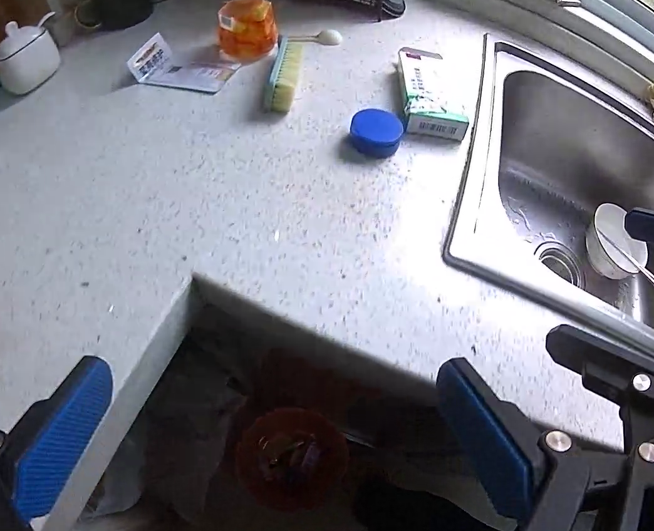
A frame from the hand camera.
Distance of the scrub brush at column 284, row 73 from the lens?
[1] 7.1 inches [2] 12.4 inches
2
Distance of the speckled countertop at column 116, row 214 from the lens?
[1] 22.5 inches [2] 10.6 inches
2
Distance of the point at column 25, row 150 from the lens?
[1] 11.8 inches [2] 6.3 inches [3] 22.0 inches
1
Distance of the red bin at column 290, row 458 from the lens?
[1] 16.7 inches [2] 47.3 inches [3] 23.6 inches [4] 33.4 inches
4
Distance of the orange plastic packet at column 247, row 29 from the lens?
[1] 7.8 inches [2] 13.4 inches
2
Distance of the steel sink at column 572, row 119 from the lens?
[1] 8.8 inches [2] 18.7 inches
2
